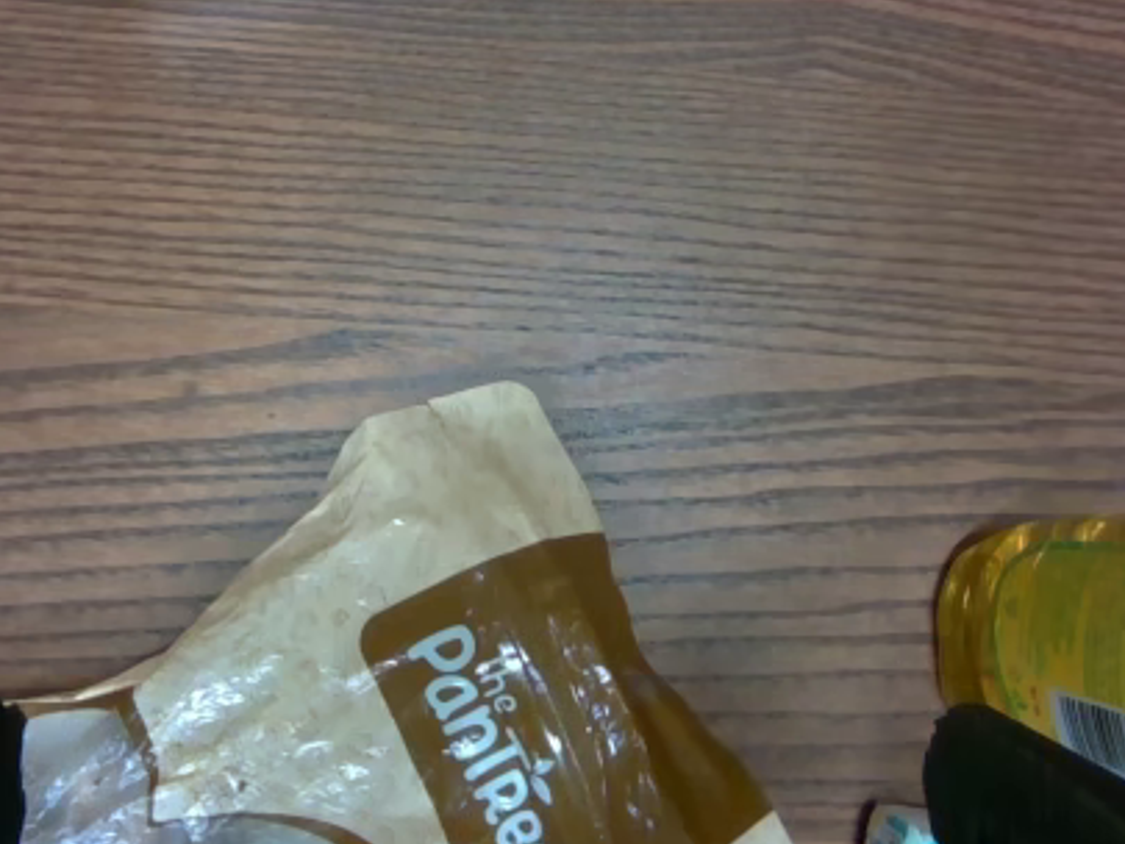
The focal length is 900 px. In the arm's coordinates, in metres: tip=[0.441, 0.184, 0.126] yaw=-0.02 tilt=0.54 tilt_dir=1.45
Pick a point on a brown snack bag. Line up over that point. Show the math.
Brown snack bag: at (415, 748)
Going straight down, the gripper lands at: (474, 634)
Error right in the picture ~ -0.012 m
Error up in the picture ~ -0.021 m
Picture right, in the arm's axes = (cos(yaw), sin(yaw)) = (cos(-0.02), sin(-0.02)) = (1.000, -0.020)
Picture up, in the arm's axes = (-sin(yaw), cos(yaw)) = (0.020, 1.000)
Move = error right * picture right + error up * picture up = -0.012 * (1.000, -0.020) + (-0.021) * (0.020, 1.000) = (-0.012, -0.021) m
New position = tip + move = (0.441, 0.184) + (-0.012, -0.021) = (0.429, 0.163) m
Length of the move = sqrt((-0.012)**2 + (-0.021)**2) = 0.024 m
Lined up already (within 0.02 m)? 0.024 >= 0.02, so no
